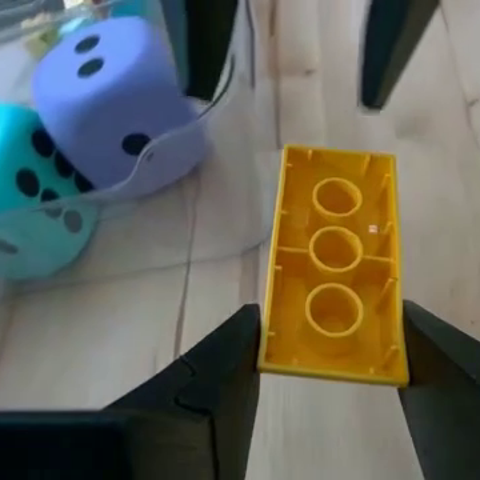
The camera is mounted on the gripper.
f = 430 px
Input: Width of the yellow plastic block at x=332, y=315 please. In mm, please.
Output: 31 mm
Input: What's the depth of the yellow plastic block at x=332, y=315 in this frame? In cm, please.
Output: 10.1 cm
